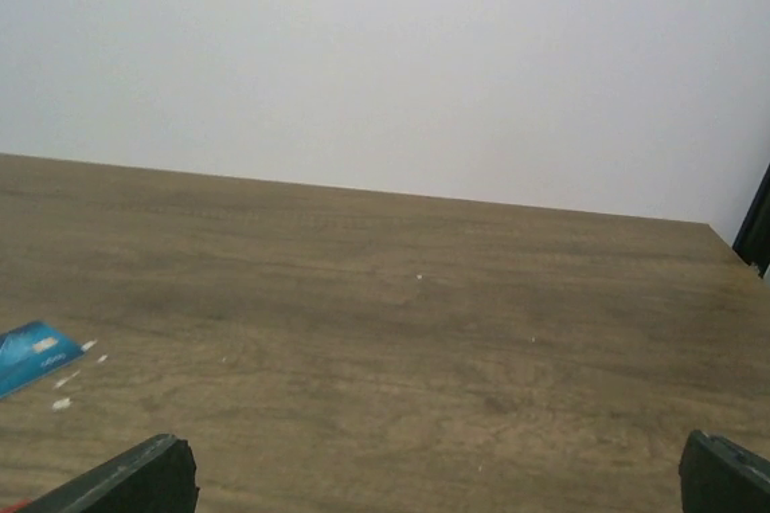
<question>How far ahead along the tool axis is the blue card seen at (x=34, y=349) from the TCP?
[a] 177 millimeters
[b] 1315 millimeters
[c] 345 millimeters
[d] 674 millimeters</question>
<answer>a</answer>
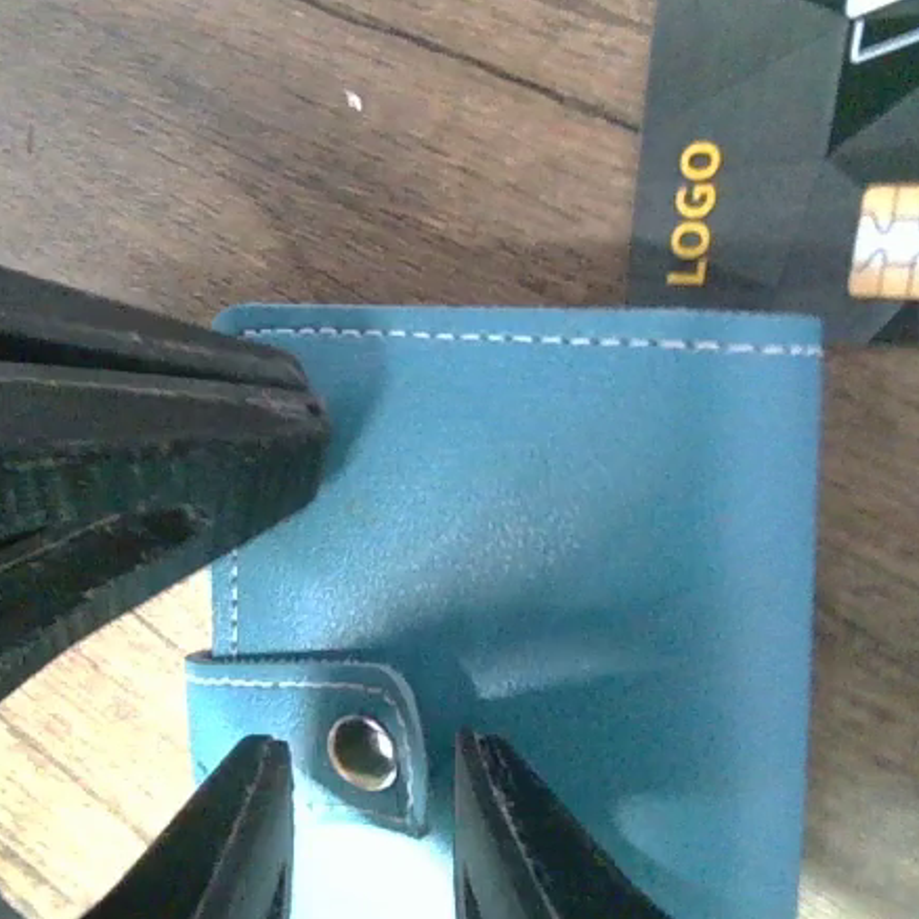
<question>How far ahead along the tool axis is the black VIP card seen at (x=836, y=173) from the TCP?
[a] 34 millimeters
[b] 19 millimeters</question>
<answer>b</answer>
